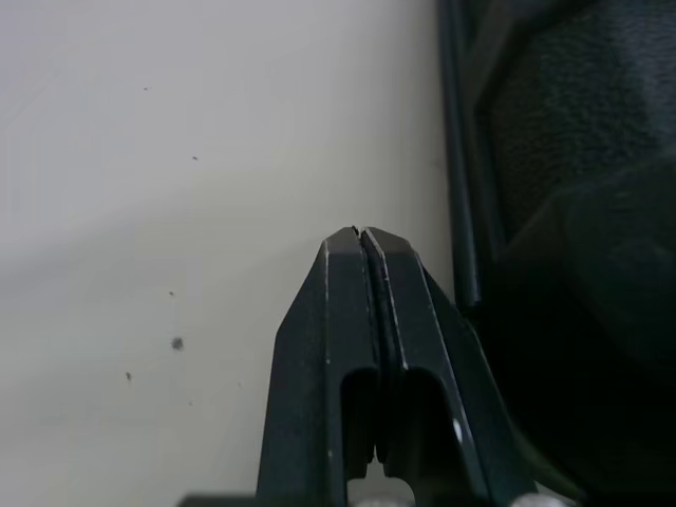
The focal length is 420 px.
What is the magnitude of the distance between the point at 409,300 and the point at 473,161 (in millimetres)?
40

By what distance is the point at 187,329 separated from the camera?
4.11 inches

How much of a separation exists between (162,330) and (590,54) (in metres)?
0.108

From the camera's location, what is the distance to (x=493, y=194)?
84 mm

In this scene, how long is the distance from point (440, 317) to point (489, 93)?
5.3 centimetres

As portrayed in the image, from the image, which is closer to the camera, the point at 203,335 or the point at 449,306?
the point at 449,306

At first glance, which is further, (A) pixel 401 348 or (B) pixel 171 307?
(B) pixel 171 307

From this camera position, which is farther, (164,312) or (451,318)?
(164,312)

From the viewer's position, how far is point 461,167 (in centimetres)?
9.5

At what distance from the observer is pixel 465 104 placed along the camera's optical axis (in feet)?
0.323

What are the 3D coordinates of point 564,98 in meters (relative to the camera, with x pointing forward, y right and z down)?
(0.070, 0.038, -0.026)

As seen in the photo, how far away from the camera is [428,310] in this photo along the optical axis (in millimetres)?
65

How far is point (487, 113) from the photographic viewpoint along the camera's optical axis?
0.091 metres

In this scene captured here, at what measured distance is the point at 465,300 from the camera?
85 mm

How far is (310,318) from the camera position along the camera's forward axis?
66mm

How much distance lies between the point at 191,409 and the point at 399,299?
5.9cm

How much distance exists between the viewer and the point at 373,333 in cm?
6.3

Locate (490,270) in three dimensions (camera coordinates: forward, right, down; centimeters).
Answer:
(8.0, 2.9, 0.3)

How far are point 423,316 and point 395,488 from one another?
3.0cm

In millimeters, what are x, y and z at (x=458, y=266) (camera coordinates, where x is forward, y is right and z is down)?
(88, 25, 3)
